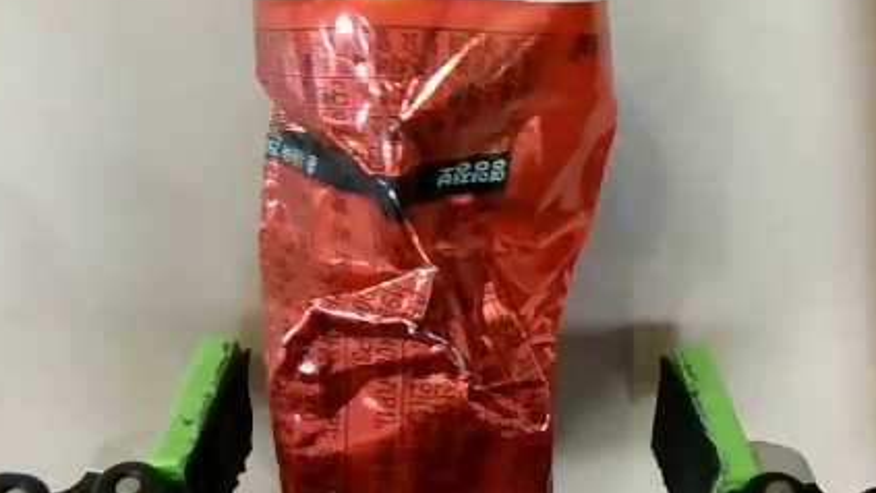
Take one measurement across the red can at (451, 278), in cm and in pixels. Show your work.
True span ≈ 4.5 cm
Opposite edges: (262, 283), (570, 275)
Apparent span = √((570 − 262)² + (283 − 275)²) = 308 px
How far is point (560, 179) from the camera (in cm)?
9.9
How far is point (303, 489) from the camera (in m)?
0.109
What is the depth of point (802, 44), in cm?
13.0
